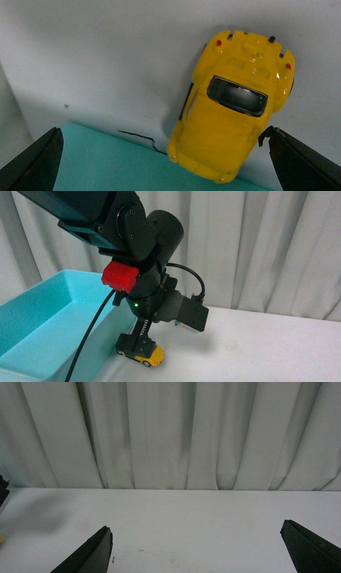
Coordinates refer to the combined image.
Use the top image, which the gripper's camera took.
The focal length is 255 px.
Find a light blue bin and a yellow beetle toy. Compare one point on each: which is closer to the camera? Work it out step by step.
Light blue bin: pixel (144, 187), depth ≈ 17.4 cm
Yellow beetle toy: pixel (233, 107), depth ≈ 11.1 cm
Depths: 11.1 < 17.4
Closer to the camera: yellow beetle toy
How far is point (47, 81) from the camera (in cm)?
22.6
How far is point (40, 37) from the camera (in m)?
0.200
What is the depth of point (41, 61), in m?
0.215
